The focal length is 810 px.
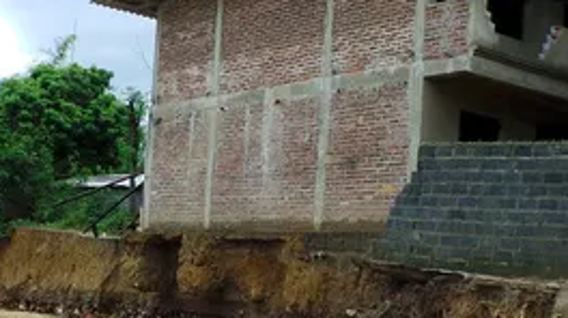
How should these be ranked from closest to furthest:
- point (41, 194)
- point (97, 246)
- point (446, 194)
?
point (446, 194), point (97, 246), point (41, 194)

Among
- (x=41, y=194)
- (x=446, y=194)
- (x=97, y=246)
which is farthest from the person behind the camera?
(x=41, y=194)

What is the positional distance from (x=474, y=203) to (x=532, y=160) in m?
0.87

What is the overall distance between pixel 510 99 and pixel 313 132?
123 inches

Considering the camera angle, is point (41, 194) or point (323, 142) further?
point (41, 194)

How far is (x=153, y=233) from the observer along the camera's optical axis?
14.8 m

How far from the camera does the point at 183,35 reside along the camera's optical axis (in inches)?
600

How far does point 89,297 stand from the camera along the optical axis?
16122mm

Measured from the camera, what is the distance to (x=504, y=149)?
9881 mm

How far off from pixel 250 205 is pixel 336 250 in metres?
2.16

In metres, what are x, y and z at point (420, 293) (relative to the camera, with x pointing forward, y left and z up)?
(9.91, -1.64, -1.63)

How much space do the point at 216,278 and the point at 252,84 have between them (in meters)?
3.31

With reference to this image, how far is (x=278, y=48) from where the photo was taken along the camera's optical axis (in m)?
13.5

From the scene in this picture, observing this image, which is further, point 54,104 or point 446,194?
point 54,104

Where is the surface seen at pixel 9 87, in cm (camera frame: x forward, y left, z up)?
(2232, 768, 202)

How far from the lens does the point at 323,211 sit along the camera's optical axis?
40.4ft

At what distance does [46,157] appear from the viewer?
2041cm

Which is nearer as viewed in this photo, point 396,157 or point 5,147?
point 396,157

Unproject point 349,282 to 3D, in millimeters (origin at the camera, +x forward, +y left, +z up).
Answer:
(11204, -890, -1706)

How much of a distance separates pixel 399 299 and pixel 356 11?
4.61m

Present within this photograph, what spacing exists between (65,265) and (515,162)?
10.5 meters

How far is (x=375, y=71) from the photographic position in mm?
12048

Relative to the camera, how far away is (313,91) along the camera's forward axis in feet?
42.0
